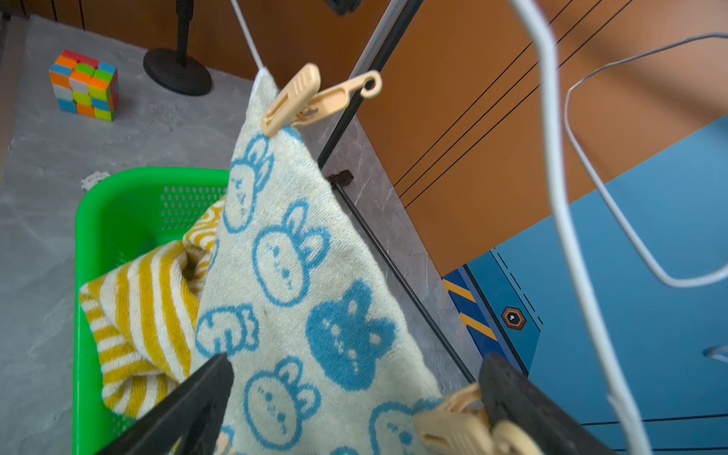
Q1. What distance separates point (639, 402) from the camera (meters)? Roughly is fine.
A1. The depth is 0.41 meters.

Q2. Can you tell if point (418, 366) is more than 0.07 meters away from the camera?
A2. Yes.

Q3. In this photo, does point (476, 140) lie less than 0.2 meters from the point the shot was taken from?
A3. No.

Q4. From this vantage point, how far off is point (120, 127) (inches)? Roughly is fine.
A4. About 16 inches.

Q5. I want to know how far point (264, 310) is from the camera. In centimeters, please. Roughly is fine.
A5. Roughly 17 centimeters from the viewpoint.

